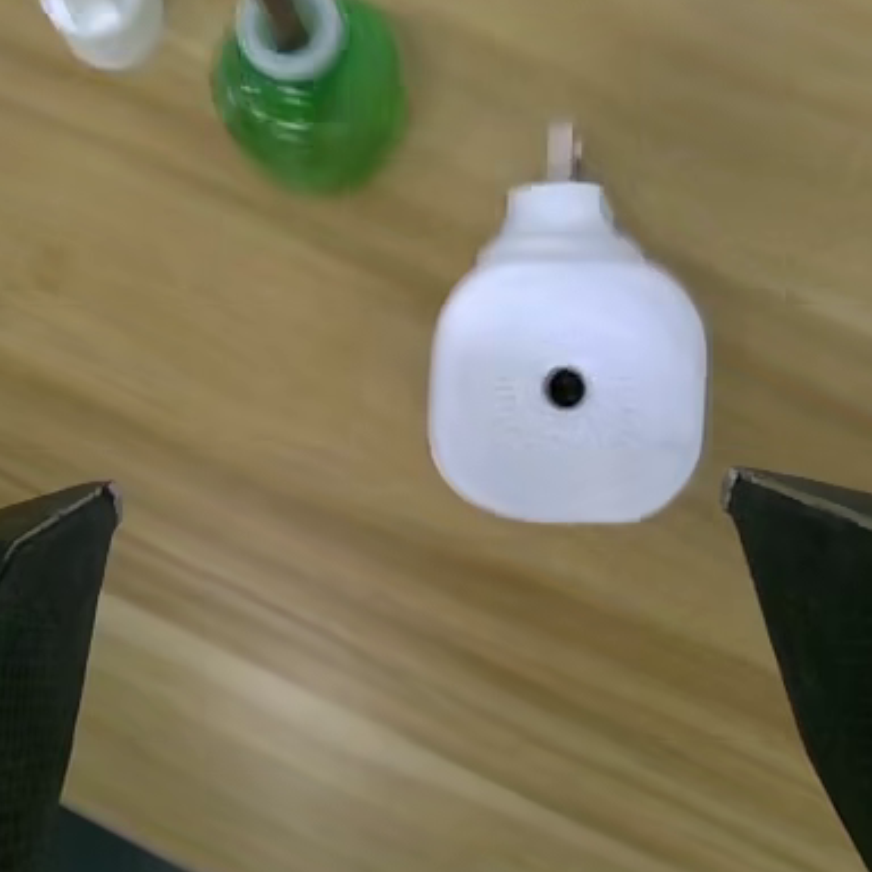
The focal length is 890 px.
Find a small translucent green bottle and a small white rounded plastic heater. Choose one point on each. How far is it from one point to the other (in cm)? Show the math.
Small translucent green bottle: pixel (307, 96), depth ≈ 18.1 cm
Small white rounded plastic heater: pixel (568, 355), depth ≈ 16.5 cm
Gap in the image plane ≈ 7.3 cm
Depth gap = 18.1 - 16.5 = 1.6 cm
Total distance = √(gap in the image plane² + depth gap²) = √(7.3² + 1.6²) = 7.5 cm
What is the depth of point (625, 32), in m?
0.212
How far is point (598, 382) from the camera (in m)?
0.164
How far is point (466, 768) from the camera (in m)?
0.213
